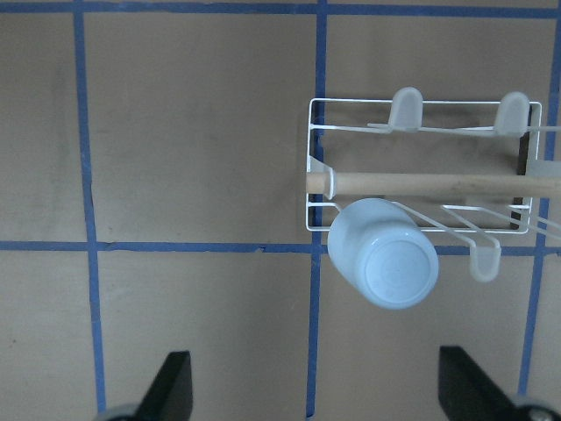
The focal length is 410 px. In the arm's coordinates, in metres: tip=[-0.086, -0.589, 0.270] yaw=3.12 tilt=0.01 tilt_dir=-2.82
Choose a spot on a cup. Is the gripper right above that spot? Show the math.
Cup: pixel (379, 249)
Going straight down, the gripper lands at: (293, 240)
Offset right in the image ≈ 0.053 m
Offset up in the image ≈ 0.020 m (as if seen from straight overhead; perspective puts the point's pixel below the landing spot)
Image right, in the arm's axes = (cos(yaw), sin(yaw)) = (cos(3.12), sin(3.12)) = (-1.000, 0.022)
Image up, in the arm's axes = (-sin(yaw), cos(yaw)) = (-0.022, -1.000)
Move = offset right × image right + offset up × image up = 0.053 × (-1.000, 0.022) + 0.020 × (-0.022, -1.000) = (-0.053, -0.019) m
New position = tip + move = (-0.086, -0.589) + (-0.053, -0.019) = (-0.139, -0.608) m
Distance to move = √((-0.053)² + (-0.019)²) = 0.056 m
Lined up (within 0.02 m)? 0.056 ≥ 0.02, so no
